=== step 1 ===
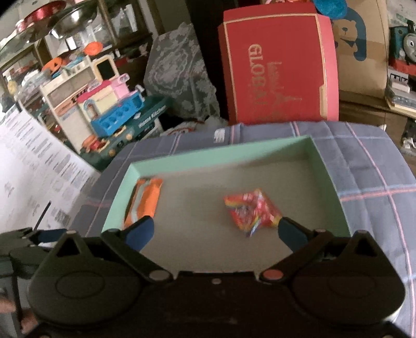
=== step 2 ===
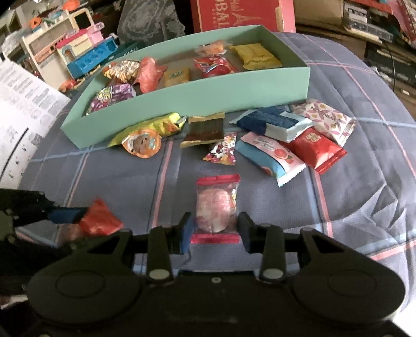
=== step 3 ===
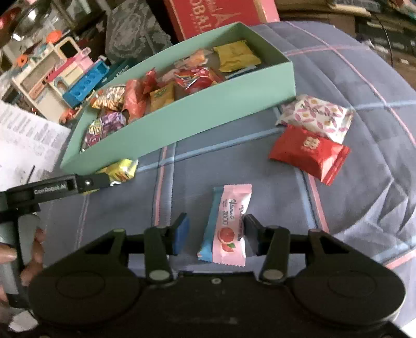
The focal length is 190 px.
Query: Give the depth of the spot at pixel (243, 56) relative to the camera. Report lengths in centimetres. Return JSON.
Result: {"estimate_cm": 27.7}
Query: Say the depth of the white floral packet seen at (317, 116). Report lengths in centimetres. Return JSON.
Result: {"estimate_cm": 18.3}
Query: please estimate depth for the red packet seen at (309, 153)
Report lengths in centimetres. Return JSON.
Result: {"estimate_cm": 15.6}
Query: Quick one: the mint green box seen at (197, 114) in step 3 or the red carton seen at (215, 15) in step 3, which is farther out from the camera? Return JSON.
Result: {"estimate": "red carton"}
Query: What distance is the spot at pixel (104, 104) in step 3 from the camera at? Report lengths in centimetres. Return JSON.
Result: {"estimate_cm": 32.2}
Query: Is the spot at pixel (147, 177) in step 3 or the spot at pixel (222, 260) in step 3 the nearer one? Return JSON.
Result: {"estimate": "spot at pixel (222, 260) in step 3"}
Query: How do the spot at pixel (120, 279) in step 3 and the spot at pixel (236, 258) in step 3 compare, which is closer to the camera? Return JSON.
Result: {"estimate": "spot at pixel (120, 279) in step 3"}
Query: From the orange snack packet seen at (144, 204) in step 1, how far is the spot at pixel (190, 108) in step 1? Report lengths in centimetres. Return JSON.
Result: {"estimate_cm": 76.5}
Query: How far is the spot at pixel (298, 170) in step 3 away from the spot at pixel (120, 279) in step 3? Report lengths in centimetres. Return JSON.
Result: {"estimate_cm": 17.0}
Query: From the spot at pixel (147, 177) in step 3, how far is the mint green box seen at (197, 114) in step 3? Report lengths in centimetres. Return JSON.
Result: {"estimate_cm": 10.3}
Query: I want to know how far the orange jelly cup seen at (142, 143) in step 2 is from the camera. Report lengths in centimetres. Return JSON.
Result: {"estimate_cm": 22.2}
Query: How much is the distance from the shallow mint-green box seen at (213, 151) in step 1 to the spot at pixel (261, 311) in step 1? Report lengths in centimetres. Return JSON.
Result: {"estimate_cm": 33.3}
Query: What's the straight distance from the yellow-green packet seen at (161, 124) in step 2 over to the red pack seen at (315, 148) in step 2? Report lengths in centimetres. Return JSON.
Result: {"estimate_cm": 17.9}
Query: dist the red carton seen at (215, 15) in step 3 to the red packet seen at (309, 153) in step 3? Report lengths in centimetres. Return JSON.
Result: {"estimate_cm": 56.0}
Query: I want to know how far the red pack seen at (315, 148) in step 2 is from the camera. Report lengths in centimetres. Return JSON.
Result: {"estimate_cm": 17.0}
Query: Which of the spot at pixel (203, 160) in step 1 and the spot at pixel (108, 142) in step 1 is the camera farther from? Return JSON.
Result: {"estimate": "spot at pixel (108, 142) in step 1"}
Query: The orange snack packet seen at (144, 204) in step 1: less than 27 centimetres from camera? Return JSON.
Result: {"estimate": false}
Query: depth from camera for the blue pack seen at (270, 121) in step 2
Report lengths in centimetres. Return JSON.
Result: {"estimate_cm": 19.8}
